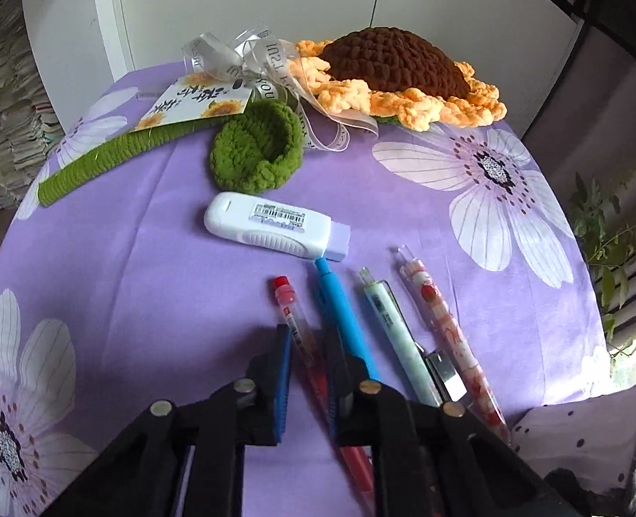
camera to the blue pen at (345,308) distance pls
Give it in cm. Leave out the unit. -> 12.7
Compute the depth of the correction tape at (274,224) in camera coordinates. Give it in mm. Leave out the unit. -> 137
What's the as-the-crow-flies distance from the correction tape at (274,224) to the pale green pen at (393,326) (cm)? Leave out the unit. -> 7.8
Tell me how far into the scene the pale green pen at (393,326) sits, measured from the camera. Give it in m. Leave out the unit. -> 0.127
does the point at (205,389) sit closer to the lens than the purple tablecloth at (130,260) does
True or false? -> True.
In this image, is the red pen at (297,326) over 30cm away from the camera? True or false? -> False.
